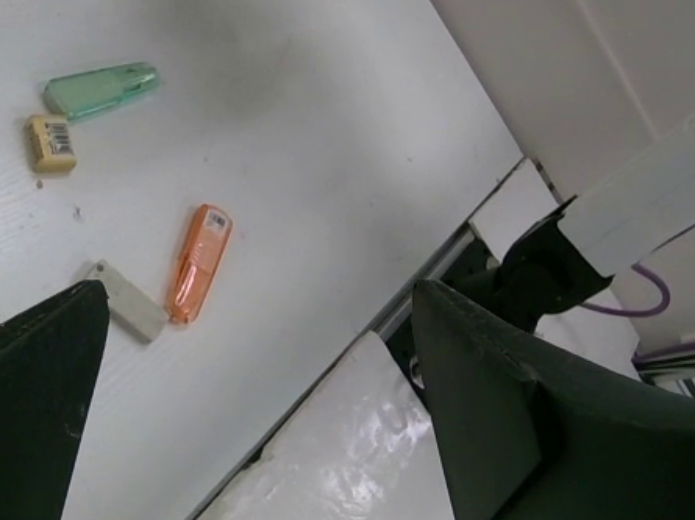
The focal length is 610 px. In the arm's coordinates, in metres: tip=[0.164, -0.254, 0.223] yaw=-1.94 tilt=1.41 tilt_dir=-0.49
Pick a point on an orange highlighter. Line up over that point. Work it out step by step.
Orange highlighter: pixel (210, 225)
Where the gripper would land: (10, 419)
Gap right in the image ≈ 0.099 m
Gap up in the image ≈ 0.134 m
Image right, in the arm's axes = (cos(yaw), sin(yaw)) = (cos(-1.94), sin(-1.94)) = (-0.361, -0.933)
Image up, in the arm's axes = (-sin(yaw), cos(yaw)) = (0.933, -0.361)
Move = gap right · image right + gap up · image up = 0.099 · (-0.361, -0.933) + 0.134 · (0.933, -0.361) = (0.089, -0.141) m
New position = tip + move = (0.164, -0.254) + (0.089, -0.141) = (0.253, -0.395) m
Distance to move = √(0.089² + (-0.141)²) = 0.167 m
Lined up to begin with (within 0.02 m)? 0.167 ≥ 0.02, so no
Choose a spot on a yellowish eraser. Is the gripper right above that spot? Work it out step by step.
Yellowish eraser: pixel (47, 131)
Where the gripper would land: (10, 419)
Gap right in the image ≈ -0.015 m (as if seen from straight overhead; perspective puts the point's pixel right of the landing spot)
Gap up in the image ≈ 0.160 m
Image right, in the arm's axes = (cos(yaw), sin(yaw)) = (cos(-1.94), sin(-1.94)) = (-0.361, -0.933)
Image up, in the arm's axes = (-sin(yaw), cos(yaw)) = (0.933, -0.361)
Move = gap right · image right + gap up · image up = -0.015 · (-0.361, -0.933) + 0.160 · (0.933, -0.361) = (0.155, -0.044) m
New position = tip + move = (0.164, -0.254) + (0.155, -0.044) = (0.319, -0.298) m
Distance to move = √(0.155² + (-0.044)²) = 0.161 m
Lined up (within 0.02 m)? 0.161 ≥ 0.02, so no
